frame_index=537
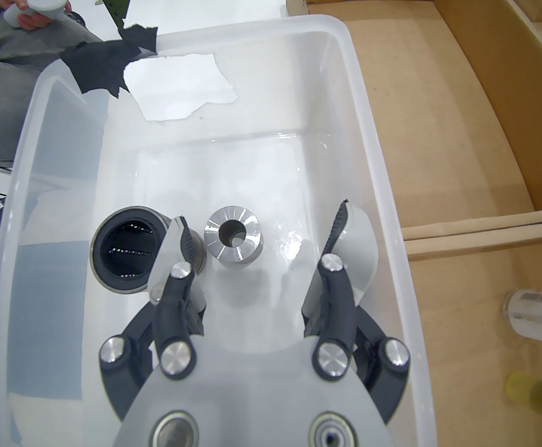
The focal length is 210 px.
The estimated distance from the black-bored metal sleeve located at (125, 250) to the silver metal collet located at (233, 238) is 0.073 metres.
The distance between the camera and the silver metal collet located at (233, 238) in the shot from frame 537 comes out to 0.152 metres.
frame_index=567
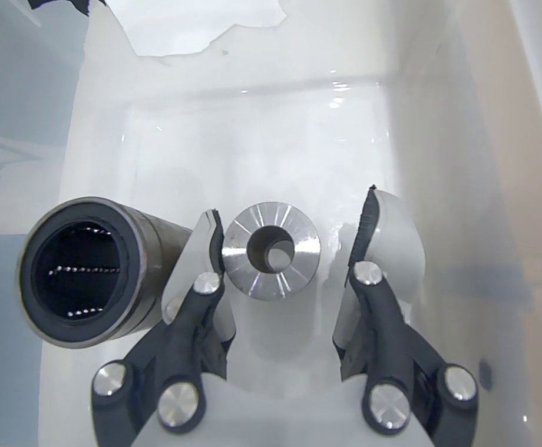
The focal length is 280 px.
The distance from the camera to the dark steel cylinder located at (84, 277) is 0.116 metres.
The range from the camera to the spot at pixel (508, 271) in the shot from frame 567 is 0.074 metres.
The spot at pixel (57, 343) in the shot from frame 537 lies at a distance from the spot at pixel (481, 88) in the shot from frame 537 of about 0.460 metres.
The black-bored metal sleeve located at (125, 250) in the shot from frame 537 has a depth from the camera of 0.136 metres.
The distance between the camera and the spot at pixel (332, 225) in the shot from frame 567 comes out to 0.157 metres.
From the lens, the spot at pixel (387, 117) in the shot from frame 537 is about 0.206 metres away.
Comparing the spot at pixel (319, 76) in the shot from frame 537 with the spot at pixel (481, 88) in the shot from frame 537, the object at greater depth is the spot at pixel (481, 88) in the shot from frame 537.
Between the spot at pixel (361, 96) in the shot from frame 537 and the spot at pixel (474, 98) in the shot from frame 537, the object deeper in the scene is the spot at pixel (474, 98) in the shot from frame 537.
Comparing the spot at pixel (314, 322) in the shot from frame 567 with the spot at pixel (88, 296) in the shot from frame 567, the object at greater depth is the spot at pixel (314, 322) in the shot from frame 567.
